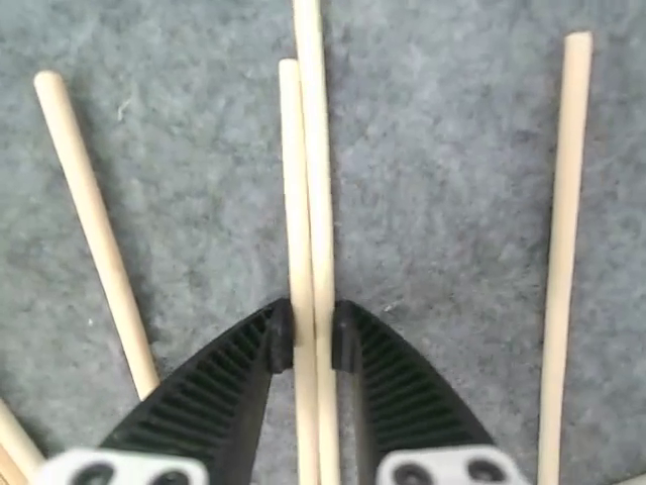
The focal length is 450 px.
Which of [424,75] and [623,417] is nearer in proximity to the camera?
[424,75]

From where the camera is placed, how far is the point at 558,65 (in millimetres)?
111

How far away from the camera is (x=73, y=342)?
0.390 feet

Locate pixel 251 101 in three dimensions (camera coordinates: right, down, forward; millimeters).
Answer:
(-19, -33, 108)

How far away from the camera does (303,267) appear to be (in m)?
0.116

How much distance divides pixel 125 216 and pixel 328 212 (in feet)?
0.163

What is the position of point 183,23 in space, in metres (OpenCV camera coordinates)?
(-0.034, -0.049, 0.103)

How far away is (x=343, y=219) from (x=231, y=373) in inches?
1.80

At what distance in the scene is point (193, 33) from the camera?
103 mm

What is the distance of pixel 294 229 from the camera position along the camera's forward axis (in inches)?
4.49

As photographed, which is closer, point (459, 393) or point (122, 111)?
point (122, 111)

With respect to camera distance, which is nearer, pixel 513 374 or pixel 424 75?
pixel 424 75

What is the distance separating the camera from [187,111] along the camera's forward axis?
0.107 meters

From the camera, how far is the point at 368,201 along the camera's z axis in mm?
115

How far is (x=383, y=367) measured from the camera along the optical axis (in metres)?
0.098

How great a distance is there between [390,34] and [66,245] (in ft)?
0.305

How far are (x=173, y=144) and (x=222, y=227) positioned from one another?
0.075 feet

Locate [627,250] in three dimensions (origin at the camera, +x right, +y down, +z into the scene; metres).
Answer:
(0.079, 0.002, 0.123)

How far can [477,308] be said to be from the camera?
124mm

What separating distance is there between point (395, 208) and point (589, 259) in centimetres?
5.5
